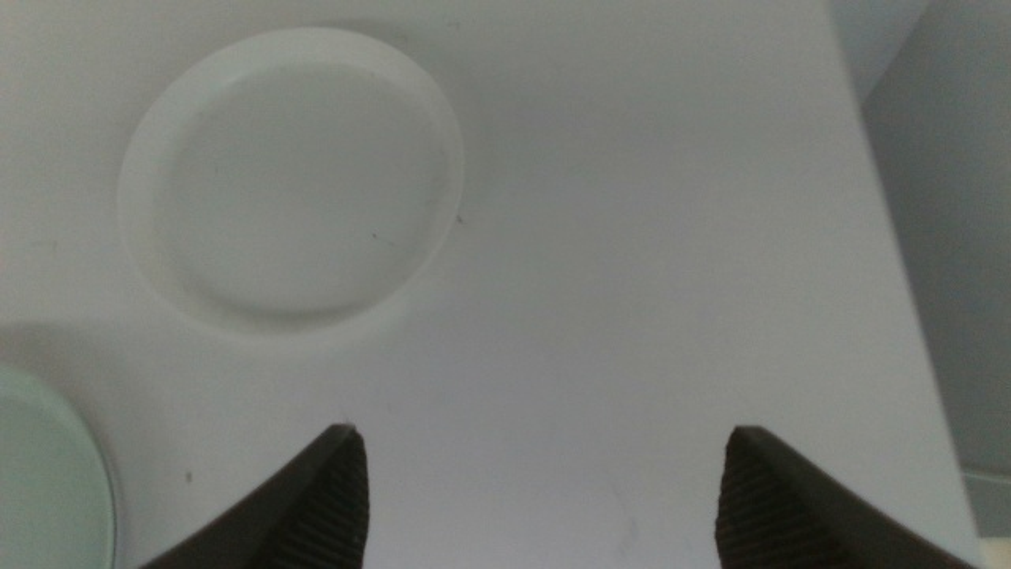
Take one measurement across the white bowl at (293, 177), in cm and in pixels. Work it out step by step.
Real size ≈ 19.1 cm
Edge pixels: (119, 179), (463, 179)
Size in pixels = 463 - 119 = 344 px
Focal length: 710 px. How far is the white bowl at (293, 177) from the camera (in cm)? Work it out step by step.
Distance = focal length × real size / size in pixels = 710 × 19.1 / 344 = 39.4 cm
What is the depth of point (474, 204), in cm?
39.4
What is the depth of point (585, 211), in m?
0.387
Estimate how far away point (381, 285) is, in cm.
38.2
